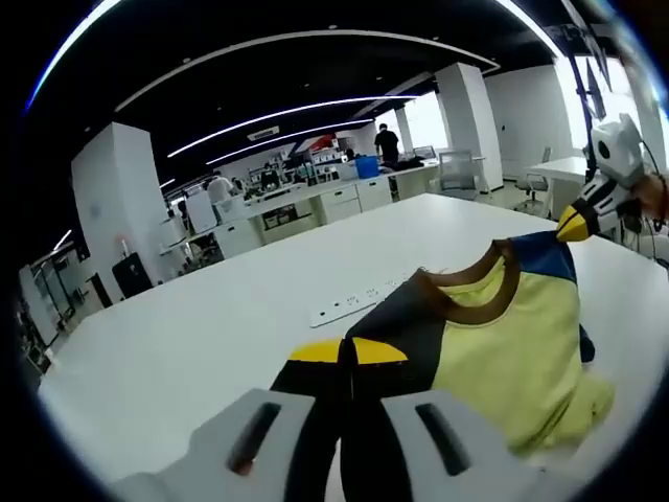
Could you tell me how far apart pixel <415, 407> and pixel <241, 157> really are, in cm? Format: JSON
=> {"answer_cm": 637.5}
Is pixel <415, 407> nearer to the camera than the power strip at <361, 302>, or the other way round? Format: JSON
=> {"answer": "pixel <415, 407>"}
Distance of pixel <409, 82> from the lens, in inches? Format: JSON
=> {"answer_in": 149.7}
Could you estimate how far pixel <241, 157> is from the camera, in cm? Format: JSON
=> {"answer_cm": 521.0}
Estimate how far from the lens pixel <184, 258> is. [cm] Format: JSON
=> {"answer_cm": 234.5}
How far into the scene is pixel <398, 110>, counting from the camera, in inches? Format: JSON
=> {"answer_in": 202.8}
